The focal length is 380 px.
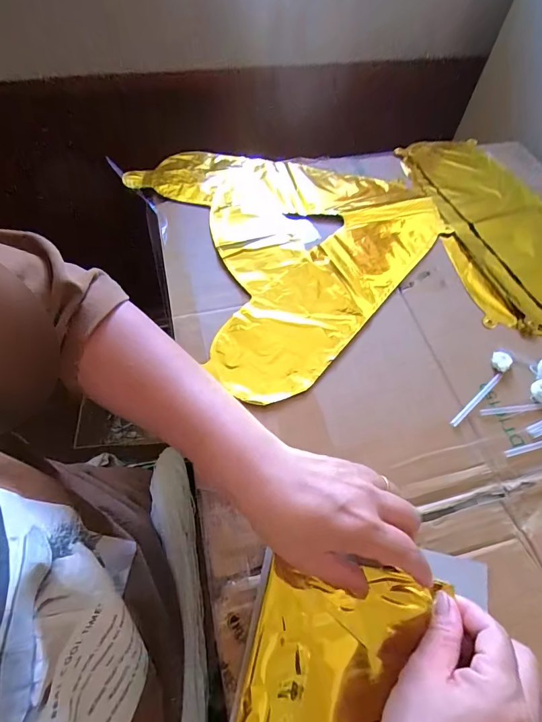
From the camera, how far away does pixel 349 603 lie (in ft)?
0.89

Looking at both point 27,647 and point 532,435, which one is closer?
point 27,647

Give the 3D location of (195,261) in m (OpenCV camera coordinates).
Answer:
(-0.089, -0.117, 0.445)

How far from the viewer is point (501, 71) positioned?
702mm

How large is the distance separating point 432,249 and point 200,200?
0.30 m

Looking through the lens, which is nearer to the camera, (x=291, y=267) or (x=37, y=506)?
(x=37, y=506)

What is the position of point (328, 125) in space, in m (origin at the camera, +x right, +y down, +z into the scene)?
(0.105, -0.429, 0.687)

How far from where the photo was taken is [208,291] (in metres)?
0.42

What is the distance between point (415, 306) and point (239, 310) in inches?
7.70

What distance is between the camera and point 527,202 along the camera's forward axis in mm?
528

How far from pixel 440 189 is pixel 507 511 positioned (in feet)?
1.42

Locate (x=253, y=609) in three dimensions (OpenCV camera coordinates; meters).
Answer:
(-0.013, 0.179, 0.272)

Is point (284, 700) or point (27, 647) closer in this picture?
point (27, 647)

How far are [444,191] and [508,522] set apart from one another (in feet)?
1.44

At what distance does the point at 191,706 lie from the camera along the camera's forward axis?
0.39 meters

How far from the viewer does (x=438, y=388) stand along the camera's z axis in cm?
36.4

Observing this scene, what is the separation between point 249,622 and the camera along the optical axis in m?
0.27

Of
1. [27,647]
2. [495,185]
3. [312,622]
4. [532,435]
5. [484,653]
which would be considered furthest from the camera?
[495,185]

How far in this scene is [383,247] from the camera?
0.46m

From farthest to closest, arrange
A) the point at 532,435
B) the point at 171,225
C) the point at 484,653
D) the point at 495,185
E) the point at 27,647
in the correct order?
1. the point at 495,185
2. the point at 171,225
3. the point at 532,435
4. the point at 484,653
5. the point at 27,647

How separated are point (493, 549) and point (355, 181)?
0.47 meters

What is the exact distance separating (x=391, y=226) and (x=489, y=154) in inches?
10.76

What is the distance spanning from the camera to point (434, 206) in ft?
1.67
